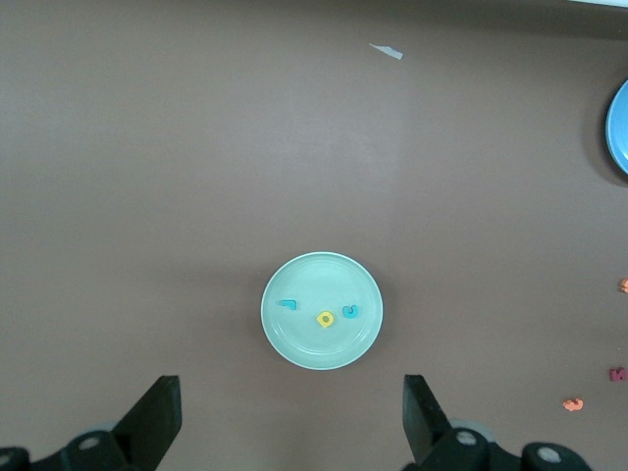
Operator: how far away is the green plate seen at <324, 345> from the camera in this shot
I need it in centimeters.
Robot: 64.1
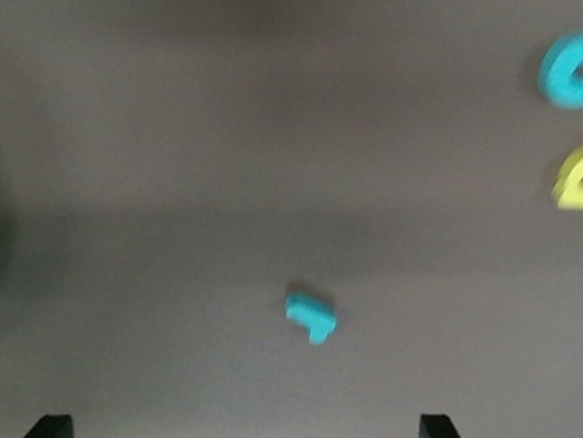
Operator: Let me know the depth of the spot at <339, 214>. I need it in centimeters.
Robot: 24.2
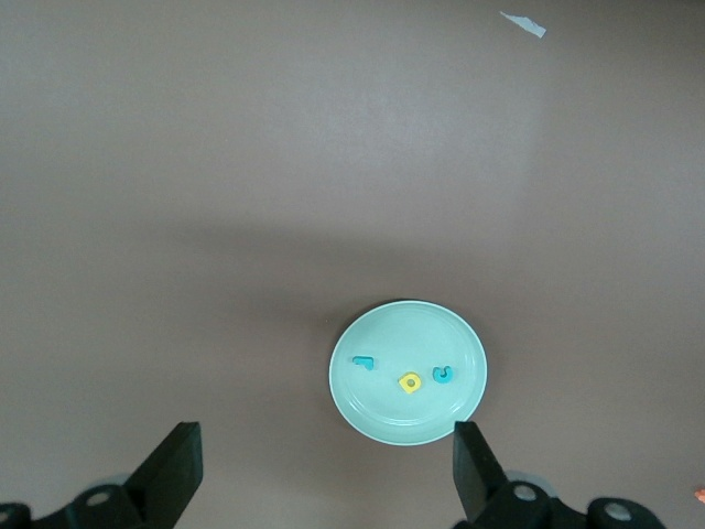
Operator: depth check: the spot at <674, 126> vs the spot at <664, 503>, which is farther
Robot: spot at <664, 503>
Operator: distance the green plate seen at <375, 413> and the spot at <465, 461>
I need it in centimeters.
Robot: 44.9
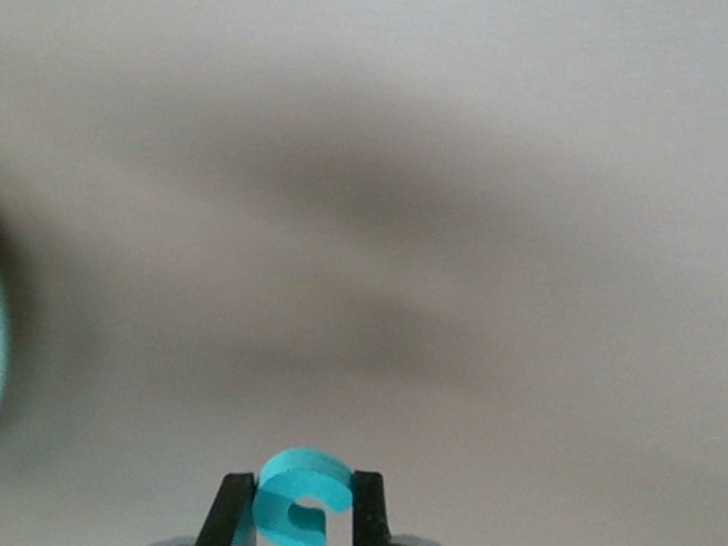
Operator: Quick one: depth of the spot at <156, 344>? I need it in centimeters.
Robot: 27.2
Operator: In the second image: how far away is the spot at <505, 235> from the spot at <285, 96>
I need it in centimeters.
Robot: 11.6
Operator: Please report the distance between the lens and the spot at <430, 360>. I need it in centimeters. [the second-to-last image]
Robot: 55.1
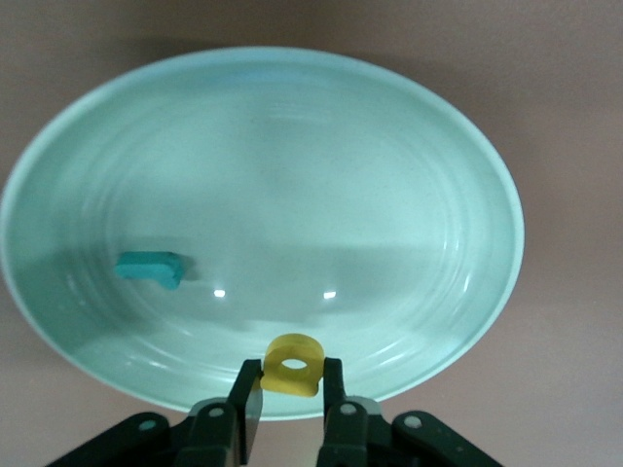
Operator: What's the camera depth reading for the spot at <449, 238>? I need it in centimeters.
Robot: 16.3
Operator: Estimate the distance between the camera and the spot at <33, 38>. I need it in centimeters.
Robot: 11.1
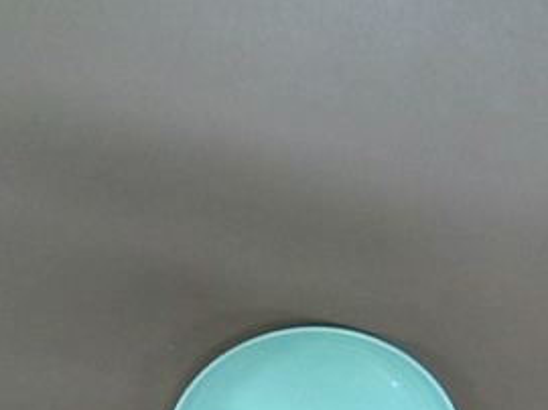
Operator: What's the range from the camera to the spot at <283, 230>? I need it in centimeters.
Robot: 49.6
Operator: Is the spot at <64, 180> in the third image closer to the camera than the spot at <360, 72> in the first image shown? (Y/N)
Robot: Y
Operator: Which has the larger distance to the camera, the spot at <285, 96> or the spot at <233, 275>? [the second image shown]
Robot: spot at <233, 275>
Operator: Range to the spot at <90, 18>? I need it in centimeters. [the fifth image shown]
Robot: 10.9
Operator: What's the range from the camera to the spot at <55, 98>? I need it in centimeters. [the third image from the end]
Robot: 23.6
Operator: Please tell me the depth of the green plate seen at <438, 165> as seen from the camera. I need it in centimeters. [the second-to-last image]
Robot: 13.8
